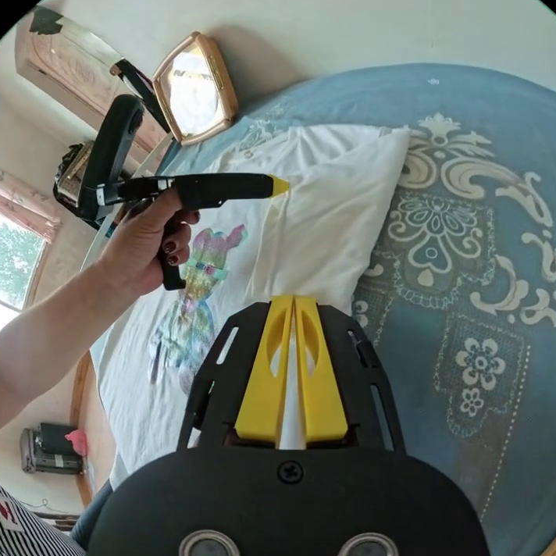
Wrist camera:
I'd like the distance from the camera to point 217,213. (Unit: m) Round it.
About 0.41 m

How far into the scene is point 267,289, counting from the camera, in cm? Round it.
About 26 cm

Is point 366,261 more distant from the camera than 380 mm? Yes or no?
No

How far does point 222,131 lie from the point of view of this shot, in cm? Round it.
About 70 cm

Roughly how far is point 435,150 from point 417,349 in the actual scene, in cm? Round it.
About 25 cm

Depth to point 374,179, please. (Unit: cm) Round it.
About 24 cm

